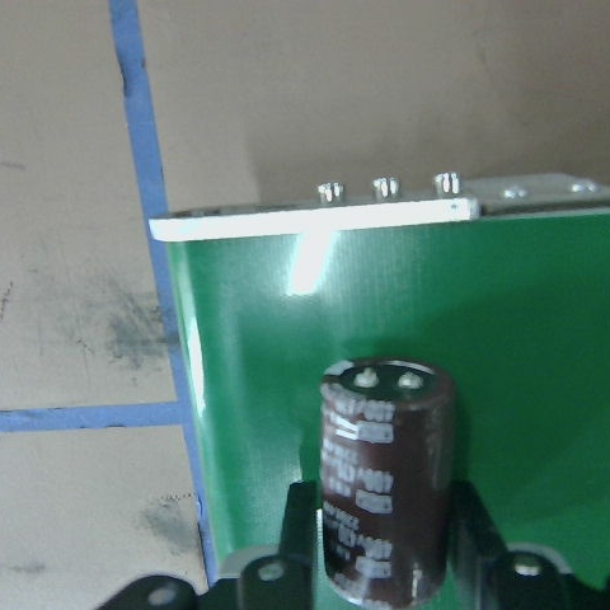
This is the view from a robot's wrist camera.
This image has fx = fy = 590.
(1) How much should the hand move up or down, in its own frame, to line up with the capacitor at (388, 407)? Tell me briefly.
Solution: Offset is 39 mm up.
